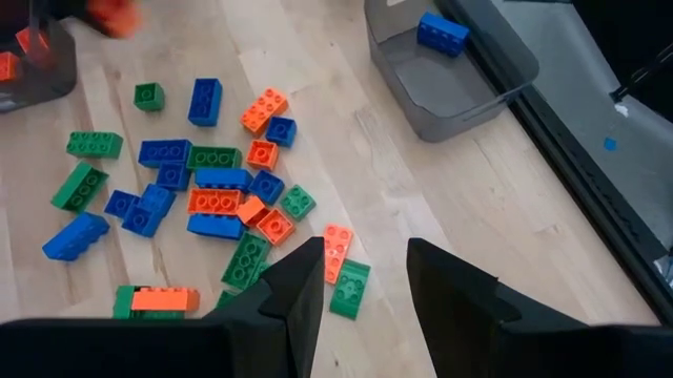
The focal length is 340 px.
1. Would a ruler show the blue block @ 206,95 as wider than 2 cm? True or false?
true
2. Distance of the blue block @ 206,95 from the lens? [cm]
roughly 46.6 cm
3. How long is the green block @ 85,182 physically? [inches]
roughly 2.4 in
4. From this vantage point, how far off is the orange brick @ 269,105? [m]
roughly 0.457 m
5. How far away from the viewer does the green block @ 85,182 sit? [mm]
roughly 443 mm
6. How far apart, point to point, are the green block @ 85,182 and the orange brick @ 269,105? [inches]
roughly 10.3 in
